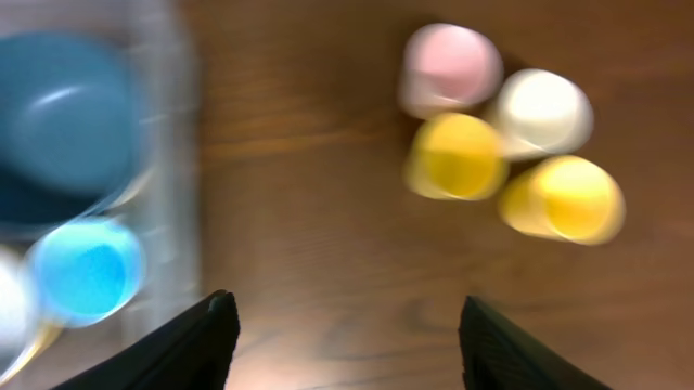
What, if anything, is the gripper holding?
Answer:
The gripper is not holding anything.
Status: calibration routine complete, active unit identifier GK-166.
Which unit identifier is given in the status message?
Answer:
The unit identifier given is GK-166.
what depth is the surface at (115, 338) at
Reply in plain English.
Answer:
About 349 mm.
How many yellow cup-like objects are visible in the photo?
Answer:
Two yellow objects
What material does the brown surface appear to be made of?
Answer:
Wood
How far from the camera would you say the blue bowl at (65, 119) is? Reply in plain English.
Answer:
Around 348 mm.
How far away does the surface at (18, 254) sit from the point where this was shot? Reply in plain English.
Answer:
329 mm.
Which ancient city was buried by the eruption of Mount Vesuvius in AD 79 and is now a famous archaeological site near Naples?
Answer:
The city was Pompeii.
